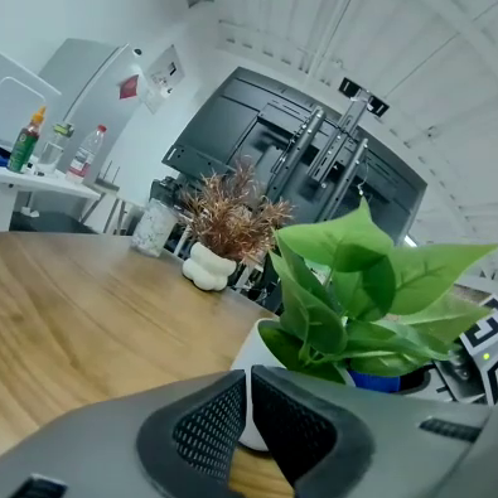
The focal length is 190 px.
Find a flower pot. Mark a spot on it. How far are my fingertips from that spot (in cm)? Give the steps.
Where the fingertips would meet: pixel (261, 365), depth ≈ 11.0 cm
Flower pot: pixel (209, 270), depth ≈ 39.5 cm
Forward = object depth − fingertip depth = 39.5 − 11.0 = 28.5 cm
Right of the fingertips ≈ -9.0 cm
Down from the fingertips ≈ -7.0 cm
Distance = √(forward² + right² + down²) = √(28.5² + (-9.0)² + (-7.0)²) = 30.7 cm
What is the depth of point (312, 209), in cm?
74.3
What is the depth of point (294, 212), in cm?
75.0
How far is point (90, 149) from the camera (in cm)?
47.1
